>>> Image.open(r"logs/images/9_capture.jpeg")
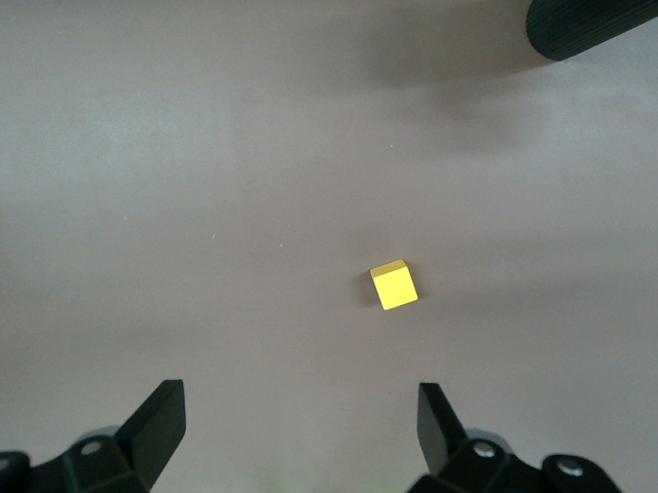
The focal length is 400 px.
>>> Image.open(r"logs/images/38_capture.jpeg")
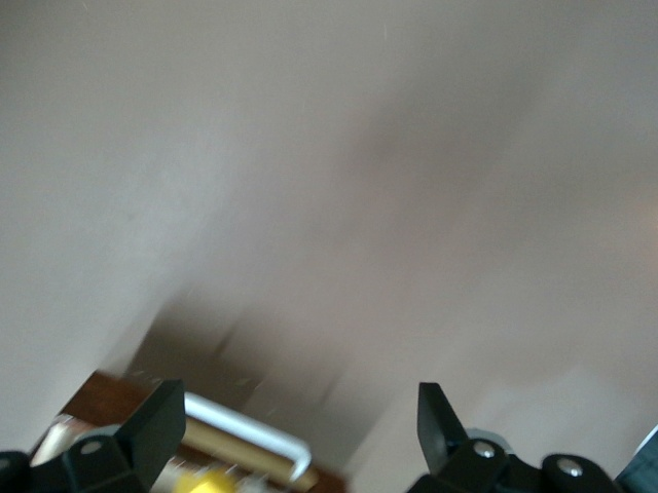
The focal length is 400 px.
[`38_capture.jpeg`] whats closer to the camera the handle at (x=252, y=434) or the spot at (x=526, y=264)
handle at (x=252, y=434)
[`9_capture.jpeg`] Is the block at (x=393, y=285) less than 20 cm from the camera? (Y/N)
N
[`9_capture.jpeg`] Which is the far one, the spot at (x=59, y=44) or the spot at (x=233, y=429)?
spot at (x=233, y=429)
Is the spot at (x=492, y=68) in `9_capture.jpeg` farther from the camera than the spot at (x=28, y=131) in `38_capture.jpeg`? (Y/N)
Y
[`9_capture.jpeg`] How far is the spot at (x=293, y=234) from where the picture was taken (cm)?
57.4
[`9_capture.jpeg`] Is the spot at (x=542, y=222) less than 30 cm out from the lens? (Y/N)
N
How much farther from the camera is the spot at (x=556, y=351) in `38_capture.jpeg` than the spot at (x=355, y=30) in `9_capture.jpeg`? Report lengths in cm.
8.4
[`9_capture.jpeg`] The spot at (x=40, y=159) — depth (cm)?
55.7
